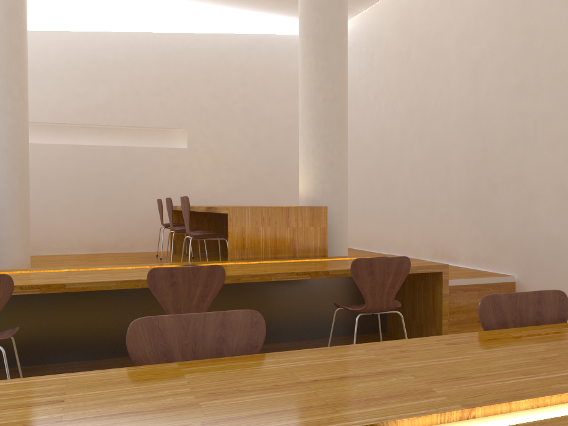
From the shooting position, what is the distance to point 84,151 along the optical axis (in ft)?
23.0

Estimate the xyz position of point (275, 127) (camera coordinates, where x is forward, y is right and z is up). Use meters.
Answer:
(7.83, -0.12, 1.21)

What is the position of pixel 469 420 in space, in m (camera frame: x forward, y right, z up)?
(1.05, 0.36, -0.40)

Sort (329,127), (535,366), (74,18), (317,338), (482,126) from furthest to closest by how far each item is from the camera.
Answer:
(74,18) → (482,126) → (329,127) → (317,338) → (535,366)

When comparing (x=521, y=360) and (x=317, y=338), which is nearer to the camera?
(x=521, y=360)

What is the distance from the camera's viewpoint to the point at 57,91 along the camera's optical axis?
6895mm

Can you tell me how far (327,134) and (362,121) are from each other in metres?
2.95

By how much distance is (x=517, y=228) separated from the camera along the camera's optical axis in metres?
4.69

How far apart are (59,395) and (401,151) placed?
18.8 feet

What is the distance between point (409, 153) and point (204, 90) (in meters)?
2.97

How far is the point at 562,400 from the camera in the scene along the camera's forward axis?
44.7 inches

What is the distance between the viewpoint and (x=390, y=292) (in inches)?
125

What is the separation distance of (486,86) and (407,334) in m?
2.52

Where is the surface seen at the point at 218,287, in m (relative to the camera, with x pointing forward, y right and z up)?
(2.80, -0.34, -0.38)

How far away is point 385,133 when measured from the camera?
682 cm

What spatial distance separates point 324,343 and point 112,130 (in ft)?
15.4

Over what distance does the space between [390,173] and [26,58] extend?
4.13m

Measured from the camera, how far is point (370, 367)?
1.33 metres

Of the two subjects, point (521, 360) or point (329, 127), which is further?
point (329, 127)

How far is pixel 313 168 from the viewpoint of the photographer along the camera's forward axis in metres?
4.63

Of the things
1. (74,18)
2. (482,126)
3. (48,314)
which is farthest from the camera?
(74,18)

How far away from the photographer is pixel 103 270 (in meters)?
3.31
